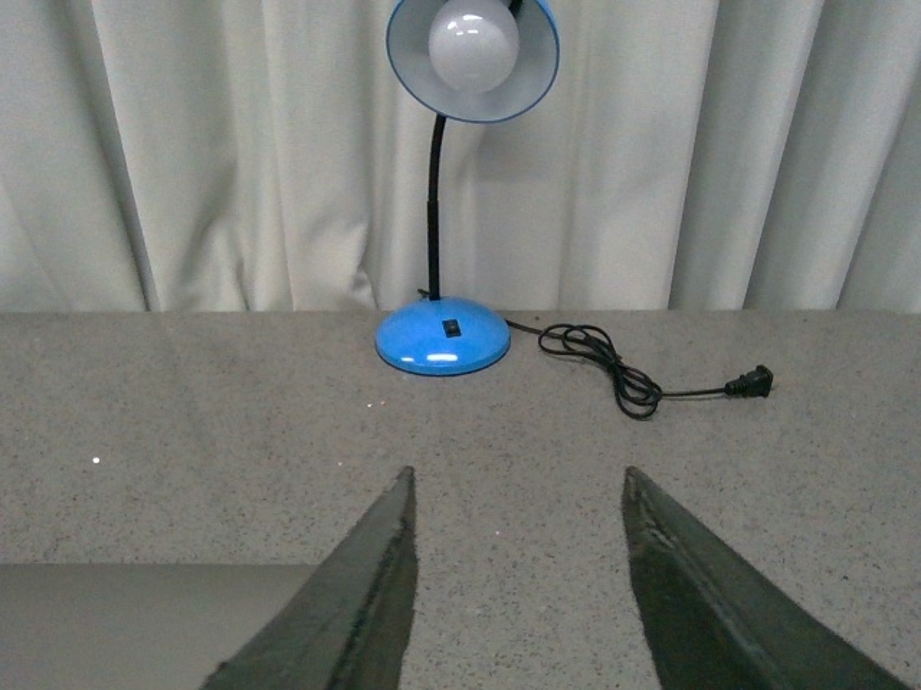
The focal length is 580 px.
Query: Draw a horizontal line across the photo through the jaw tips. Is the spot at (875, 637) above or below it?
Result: below
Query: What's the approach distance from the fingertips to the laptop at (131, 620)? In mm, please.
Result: ~129 millimetres
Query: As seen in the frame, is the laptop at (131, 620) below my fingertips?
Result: yes
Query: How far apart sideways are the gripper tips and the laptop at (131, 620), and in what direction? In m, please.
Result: left 0.199 metres
